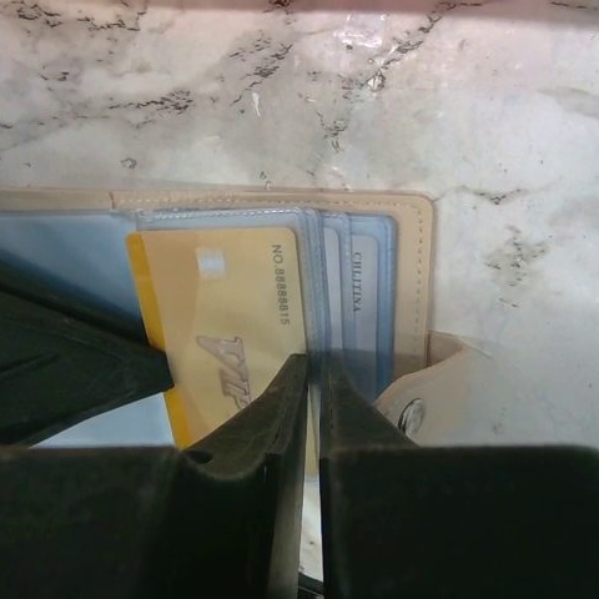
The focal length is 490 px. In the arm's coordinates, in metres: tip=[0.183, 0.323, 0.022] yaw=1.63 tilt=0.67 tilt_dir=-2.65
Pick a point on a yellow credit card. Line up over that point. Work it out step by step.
Yellow credit card: pixel (219, 290)
Spot straight below the gripper: (330, 352)
Error right in the image ≈ -0.033 m
Error up in the image ≈ 0.021 m
Image right, in the arm's axes = (cos(yaw), sin(yaw)) = (cos(1.63), sin(1.63)) = (-0.059, 0.998)
Image up, in the arm's axes = (-sin(yaw), cos(yaw)) = (-0.998, -0.059)
Move = error right × image right + error up × image up = -0.033 × (-0.059, 0.998) + 0.021 × (-0.998, -0.059) = (-0.019, -0.034) m
New position = tip + move = (0.183, 0.323) + (-0.019, -0.034) = (0.164, 0.289) m
Length of the move = √((-0.019)² + (-0.034)²) = 0.039 m
Already lined up (within 0.02 m)? 0.039 ≥ 0.02, so no
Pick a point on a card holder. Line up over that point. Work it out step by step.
Card holder: pixel (427, 398)
Spot straight below the gripper: (330, 352)
Error right in the image ≈ 0.033 m
Error up in the image ≈ -0.008 m
Image right, in the arm's axes = (cos(yaw), sin(yaw)) = (cos(1.63), sin(1.63)) = (-0.059, 0.998)
Image up, in the arm's axes = (-sin(yaw), cos(yaw)) = (-0.998, -0.059)
Move = error right × image right + error up × image up = 0.033 × (-0.059, 0.998) + (-0.008) × (-0.998, -0.059) = (0.006, 0.033) m
New position = tip + move = (0.183, 0.323) + (0.006, 0.033) = (0.189, 0.356) m
Length of the move = √(0.006² + 0.033²) = 0.034 m
Already lined up (within 0.02 m)? 0.034 ≥ 0.02, so no
